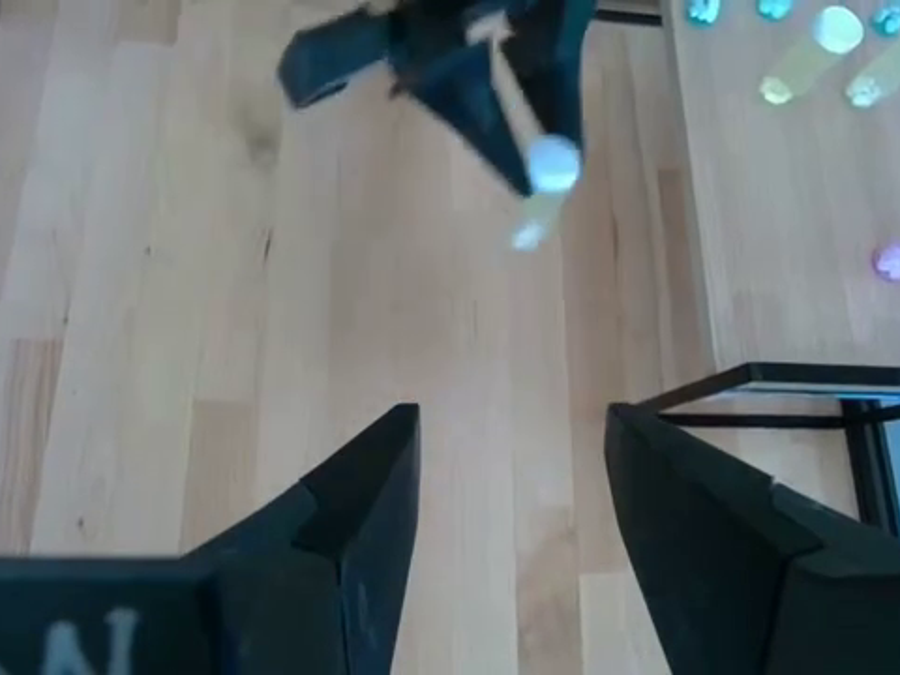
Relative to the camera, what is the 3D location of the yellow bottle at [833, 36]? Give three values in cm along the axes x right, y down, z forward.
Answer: [22.3, -17.1, 34.2]
